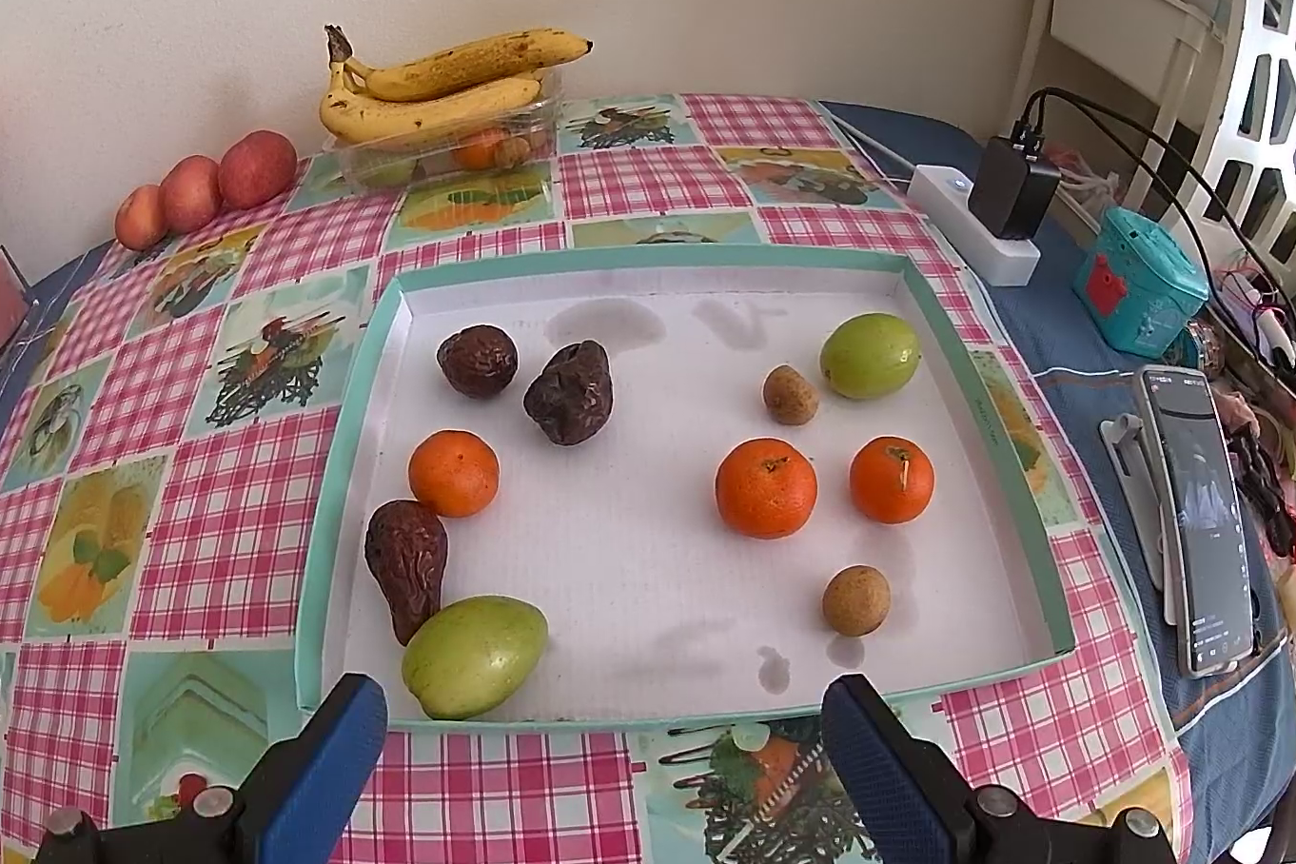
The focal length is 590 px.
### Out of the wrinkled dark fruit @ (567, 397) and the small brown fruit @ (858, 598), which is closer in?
the small brown fruit

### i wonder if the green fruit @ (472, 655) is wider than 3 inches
no

